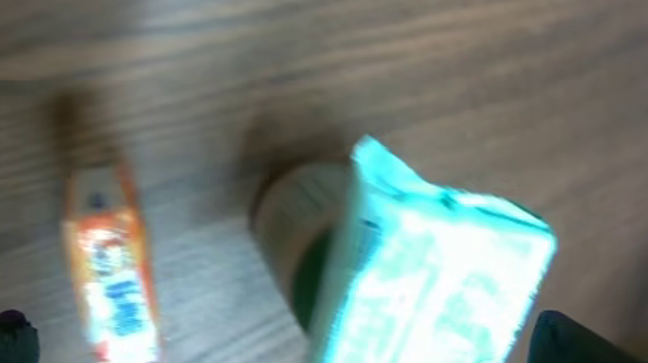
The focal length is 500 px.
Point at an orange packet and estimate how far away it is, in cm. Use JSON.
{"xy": [105, 237], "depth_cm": 18.1}
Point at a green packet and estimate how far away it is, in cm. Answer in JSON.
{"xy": [409, 260], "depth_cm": 15.4}
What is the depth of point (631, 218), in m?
0.348
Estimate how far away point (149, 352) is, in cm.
20.7
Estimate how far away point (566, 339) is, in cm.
8.4
